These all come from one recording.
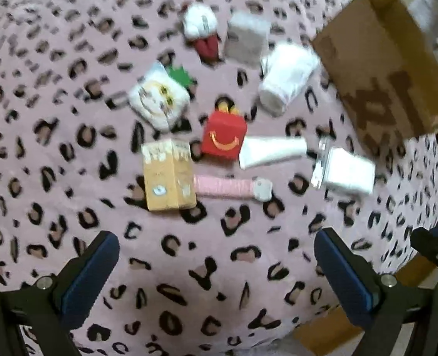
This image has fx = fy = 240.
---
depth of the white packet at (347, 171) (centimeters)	35.7
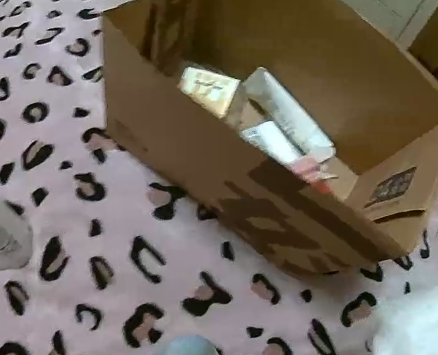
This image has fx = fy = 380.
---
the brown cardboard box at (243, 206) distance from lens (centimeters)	27.7
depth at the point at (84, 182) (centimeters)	32.9
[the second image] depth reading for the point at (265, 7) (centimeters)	30.1
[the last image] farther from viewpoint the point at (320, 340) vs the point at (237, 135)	point at (320, 340)
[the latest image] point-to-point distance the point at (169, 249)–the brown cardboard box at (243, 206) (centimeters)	8.3
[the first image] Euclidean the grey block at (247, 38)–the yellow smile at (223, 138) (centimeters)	17.5
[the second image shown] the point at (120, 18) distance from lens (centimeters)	22.0
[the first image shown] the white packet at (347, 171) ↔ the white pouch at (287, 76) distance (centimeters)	18.4
